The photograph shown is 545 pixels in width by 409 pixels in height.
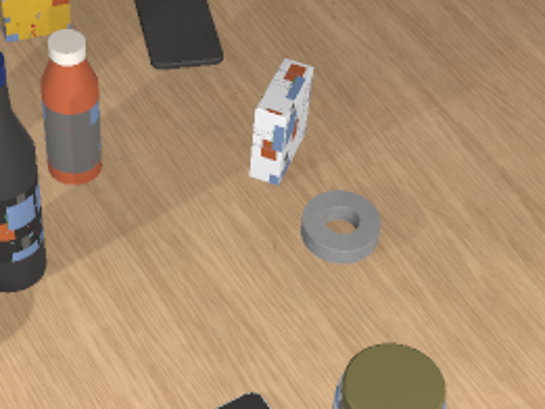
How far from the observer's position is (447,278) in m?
1.117

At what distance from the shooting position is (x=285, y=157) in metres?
1.160

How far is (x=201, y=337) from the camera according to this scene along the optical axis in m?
1.056

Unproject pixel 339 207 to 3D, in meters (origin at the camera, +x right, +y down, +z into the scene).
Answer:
(0.059, 0.003, 1.139)

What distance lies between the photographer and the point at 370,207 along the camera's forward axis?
1.139 meters

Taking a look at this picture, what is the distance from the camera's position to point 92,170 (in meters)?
1.152

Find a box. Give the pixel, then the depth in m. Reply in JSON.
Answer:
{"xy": [280, 122], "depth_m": 1.114}

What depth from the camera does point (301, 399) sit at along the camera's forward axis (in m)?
1.023

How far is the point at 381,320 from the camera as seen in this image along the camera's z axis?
1081mm

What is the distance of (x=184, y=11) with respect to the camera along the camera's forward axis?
4.295ft
